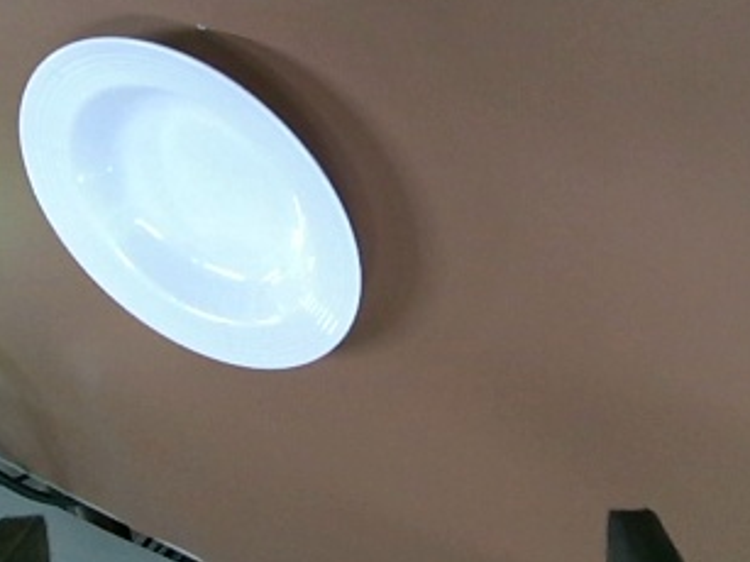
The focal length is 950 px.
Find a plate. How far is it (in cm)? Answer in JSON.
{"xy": [184, 196], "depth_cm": 54.7}
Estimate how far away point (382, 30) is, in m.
0.431
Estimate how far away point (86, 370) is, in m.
0.743
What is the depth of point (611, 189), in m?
0.424
